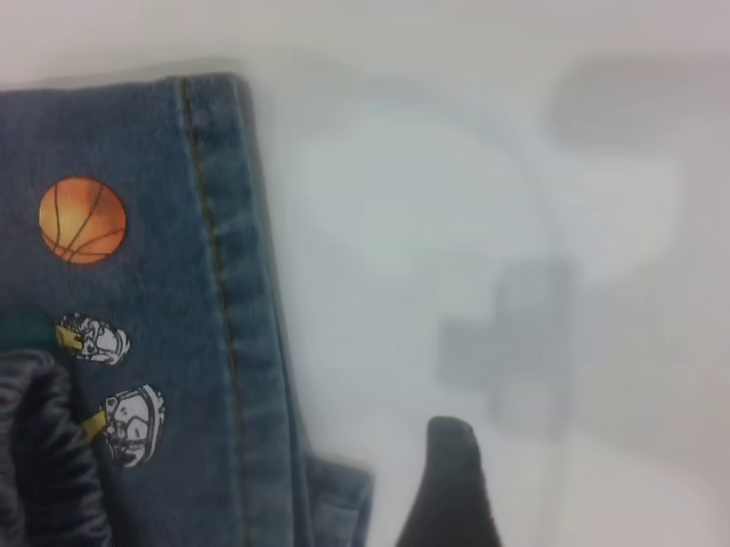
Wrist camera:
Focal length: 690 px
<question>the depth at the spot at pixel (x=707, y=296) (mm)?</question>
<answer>228 millimetres</answer>
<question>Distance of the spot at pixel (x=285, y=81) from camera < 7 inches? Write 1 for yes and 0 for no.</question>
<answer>0</answer>
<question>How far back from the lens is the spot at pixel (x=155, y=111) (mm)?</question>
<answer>249 millimetres</answer>
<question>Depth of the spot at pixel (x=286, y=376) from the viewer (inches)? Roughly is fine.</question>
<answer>10 inches</answer>
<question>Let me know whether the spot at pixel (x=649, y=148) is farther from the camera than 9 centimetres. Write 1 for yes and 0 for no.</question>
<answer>1</answer>
